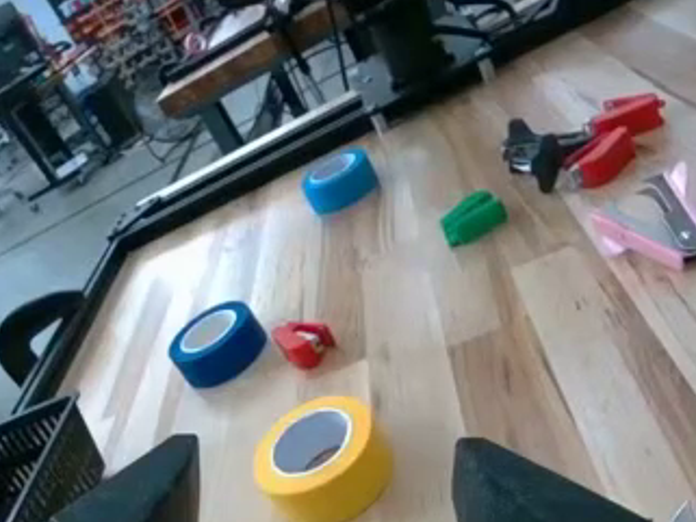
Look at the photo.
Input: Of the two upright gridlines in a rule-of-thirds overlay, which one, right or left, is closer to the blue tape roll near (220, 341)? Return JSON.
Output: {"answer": "left"}
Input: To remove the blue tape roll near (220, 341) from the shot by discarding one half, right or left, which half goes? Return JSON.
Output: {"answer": "left"}
